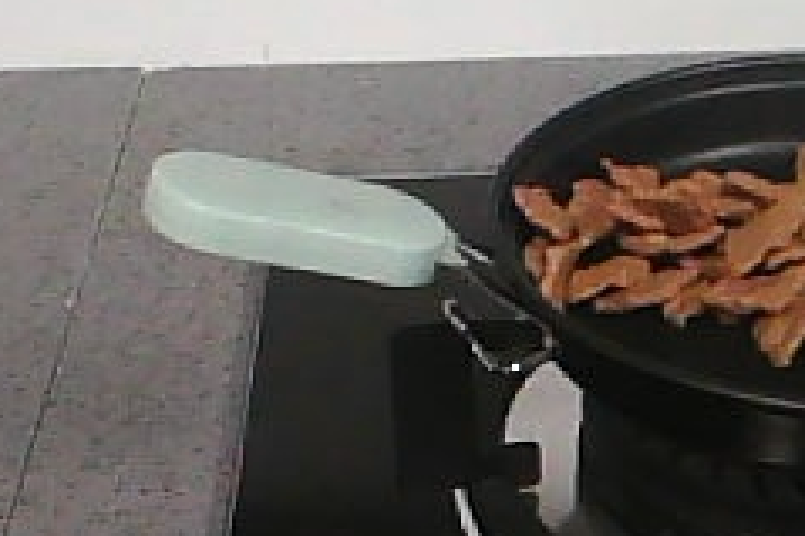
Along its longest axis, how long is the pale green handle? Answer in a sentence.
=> The length of the pale green handle is about 67 mm.
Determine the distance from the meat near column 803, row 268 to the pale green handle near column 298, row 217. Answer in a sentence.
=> The direct distance between the meat and the pale green handle works out to 122 mm.
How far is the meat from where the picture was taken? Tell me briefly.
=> The meat sits 383 mm from the camera.
